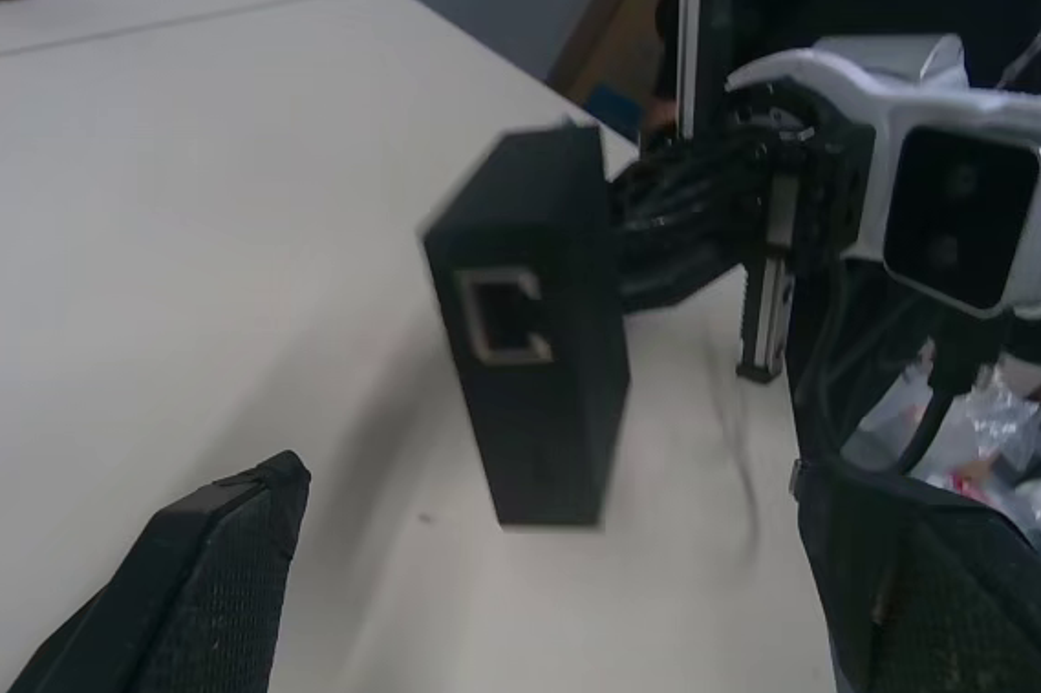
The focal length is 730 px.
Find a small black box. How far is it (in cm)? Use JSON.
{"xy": [518, 247], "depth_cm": 10.5}
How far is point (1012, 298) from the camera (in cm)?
16.9
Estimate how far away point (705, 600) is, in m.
0.242
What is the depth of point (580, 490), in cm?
12.9
